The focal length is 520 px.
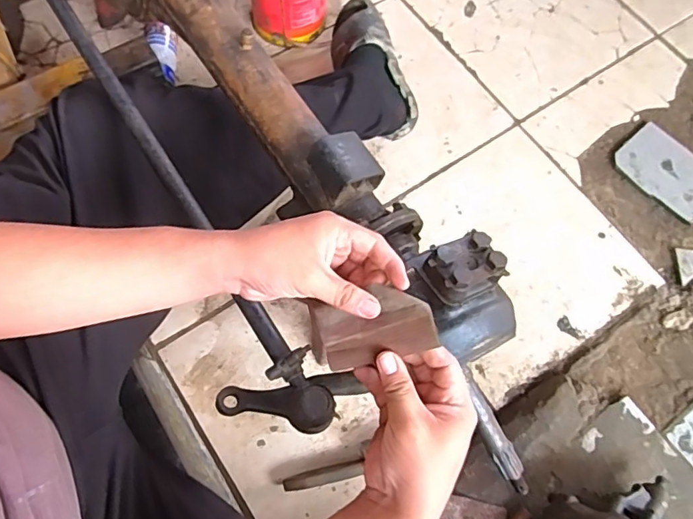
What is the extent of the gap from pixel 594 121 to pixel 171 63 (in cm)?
82.7

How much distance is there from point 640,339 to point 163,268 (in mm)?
807

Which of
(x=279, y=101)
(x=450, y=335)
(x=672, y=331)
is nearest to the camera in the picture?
(x=450, y=335)

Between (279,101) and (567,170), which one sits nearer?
(279,101)

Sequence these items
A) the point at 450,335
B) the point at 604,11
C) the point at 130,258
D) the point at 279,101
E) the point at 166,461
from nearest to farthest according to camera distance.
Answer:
1. the point at 130,258
2. the point at 450,335
3. the point at 166,461
4. the point at 279,101
5. the point at 604,11

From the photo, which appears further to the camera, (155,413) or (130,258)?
(155,413)

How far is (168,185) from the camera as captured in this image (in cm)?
57.3

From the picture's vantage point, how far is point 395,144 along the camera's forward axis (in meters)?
1.00

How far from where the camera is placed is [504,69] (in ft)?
3.53

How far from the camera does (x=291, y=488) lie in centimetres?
74.4

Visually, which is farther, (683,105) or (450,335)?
(683,105)

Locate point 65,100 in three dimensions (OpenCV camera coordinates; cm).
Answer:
(-34.0, -19.3, 62.5)

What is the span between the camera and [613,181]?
3.240ft

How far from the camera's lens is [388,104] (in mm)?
902

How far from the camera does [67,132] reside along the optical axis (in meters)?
0.59

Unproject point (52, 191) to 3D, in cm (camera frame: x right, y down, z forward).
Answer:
(-31.5, -7.3, 54.7)

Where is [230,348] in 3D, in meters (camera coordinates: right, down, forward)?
(-0.191, 0.147, 0.835)

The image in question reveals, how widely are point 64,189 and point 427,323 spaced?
0.42 meters

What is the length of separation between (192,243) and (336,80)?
1.814 feet

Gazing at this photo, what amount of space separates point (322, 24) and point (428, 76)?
238 mm

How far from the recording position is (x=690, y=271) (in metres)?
0.92

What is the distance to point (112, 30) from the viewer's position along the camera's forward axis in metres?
1.05

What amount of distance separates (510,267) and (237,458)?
56.8 cm
